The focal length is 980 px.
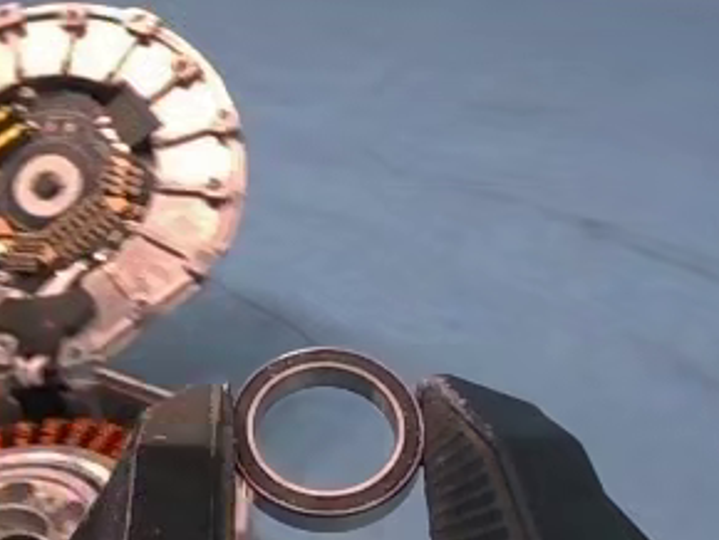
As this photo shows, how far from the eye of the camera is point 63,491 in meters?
0.180

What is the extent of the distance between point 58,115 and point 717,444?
0.542 feet

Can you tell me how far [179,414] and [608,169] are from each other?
0.255m

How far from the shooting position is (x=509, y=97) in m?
0.373

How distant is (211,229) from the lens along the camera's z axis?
0.214 meters

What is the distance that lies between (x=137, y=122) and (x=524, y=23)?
0.247 metres

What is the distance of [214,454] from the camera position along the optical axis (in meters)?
0.082

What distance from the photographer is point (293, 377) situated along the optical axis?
0.359 ft

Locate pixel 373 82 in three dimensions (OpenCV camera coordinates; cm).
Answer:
(0.4, -7.4, 39.9)

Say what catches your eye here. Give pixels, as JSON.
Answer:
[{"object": "small dark ring", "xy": [330, 518]}]

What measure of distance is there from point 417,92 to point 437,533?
305 millimetres

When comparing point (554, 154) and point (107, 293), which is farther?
point (554, 154)

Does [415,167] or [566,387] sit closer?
[566,387]

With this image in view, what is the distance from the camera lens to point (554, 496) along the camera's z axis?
0.080 meters

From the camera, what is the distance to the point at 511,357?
247 mm

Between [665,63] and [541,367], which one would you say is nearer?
[541,367]

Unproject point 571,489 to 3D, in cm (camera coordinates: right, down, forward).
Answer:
(1.7, 1.8, 8.2)

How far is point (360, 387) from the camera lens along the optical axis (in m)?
0.110
